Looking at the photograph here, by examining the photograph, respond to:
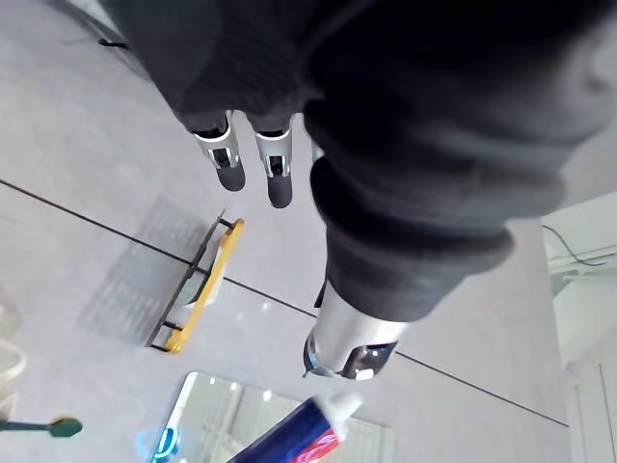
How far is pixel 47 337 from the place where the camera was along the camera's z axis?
0.463 metres

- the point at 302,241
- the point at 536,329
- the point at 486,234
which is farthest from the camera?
the point at 536,329

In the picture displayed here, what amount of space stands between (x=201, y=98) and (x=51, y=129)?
677 mm

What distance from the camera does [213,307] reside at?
60.8cm

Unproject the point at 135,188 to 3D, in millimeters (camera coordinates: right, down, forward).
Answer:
(-368, -109, 590)

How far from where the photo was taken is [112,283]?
0.528 metres

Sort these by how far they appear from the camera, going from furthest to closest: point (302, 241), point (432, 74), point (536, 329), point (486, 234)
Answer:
point (536, 329) → point (302, 241) → point (486, 234) → point (432, 74)

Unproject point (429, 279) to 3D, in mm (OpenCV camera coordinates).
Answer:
(35, 11, 89)

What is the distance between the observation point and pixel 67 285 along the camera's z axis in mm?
493

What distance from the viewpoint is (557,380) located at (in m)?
1.113

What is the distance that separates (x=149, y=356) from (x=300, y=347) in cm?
31.1

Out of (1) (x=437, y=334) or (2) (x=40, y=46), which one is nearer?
(2) (x=40, y=46)

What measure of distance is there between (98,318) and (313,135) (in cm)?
59.5

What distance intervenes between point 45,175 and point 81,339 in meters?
0.297

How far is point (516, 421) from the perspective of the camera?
0.933m

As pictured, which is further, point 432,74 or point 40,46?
point 40,46

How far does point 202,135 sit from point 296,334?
64.0 centimetres

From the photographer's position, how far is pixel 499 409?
90.5cm

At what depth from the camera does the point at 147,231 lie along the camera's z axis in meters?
0.582

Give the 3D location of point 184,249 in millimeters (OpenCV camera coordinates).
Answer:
(-277, 15, 610)

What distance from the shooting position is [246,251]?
679 millimetres

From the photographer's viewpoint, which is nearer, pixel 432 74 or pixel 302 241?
pixel 432 74

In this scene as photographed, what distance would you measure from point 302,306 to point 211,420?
0.293 m
